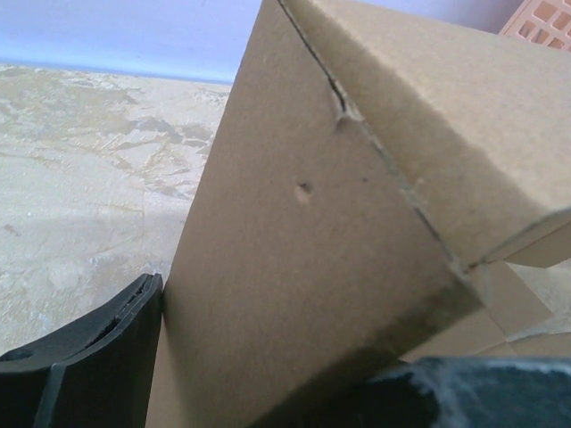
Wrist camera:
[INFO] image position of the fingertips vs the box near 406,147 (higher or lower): lower
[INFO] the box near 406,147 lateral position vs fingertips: 3.3 centimetres to the right
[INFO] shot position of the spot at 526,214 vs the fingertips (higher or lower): higher
